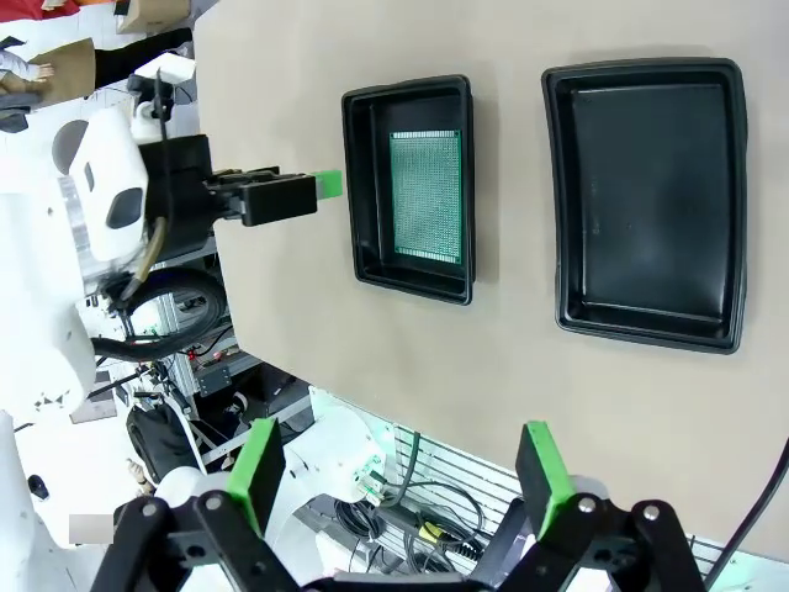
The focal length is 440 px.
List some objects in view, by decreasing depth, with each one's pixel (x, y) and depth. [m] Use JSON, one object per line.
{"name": "black plastic tray", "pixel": [370, 115], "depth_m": 0.406}
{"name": "black plastic tray", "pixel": [649, 156], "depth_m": 0.258}

